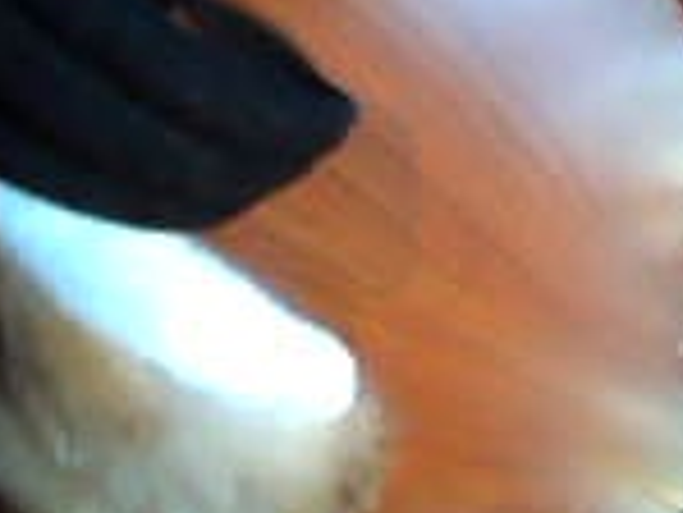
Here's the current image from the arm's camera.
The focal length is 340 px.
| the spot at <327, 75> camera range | 6.2 centimetres. |
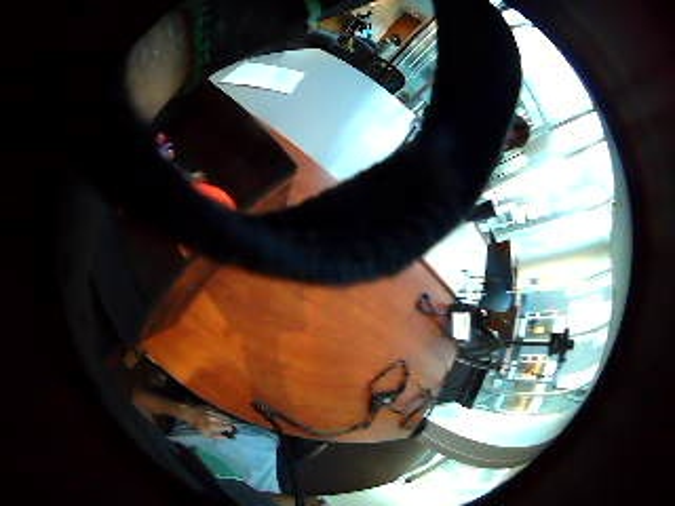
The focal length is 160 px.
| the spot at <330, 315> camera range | 32.3 centimetres. |
